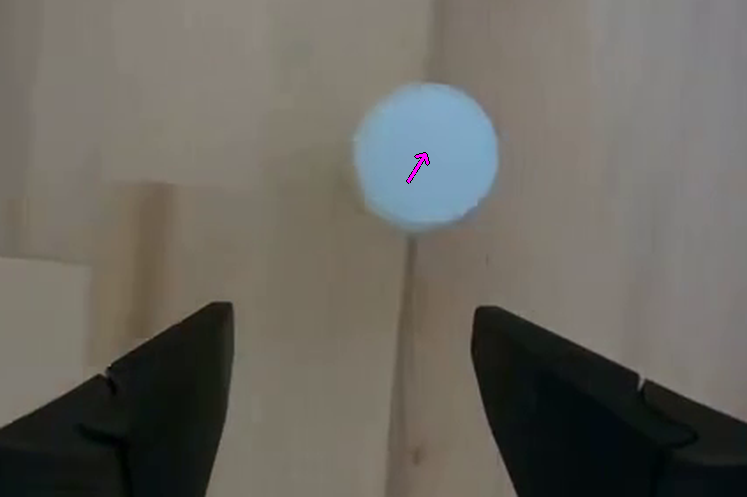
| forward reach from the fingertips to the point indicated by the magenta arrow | 0.012 m |
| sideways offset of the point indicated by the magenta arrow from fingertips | right 0.011 m |
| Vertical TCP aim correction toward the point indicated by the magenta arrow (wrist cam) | up |
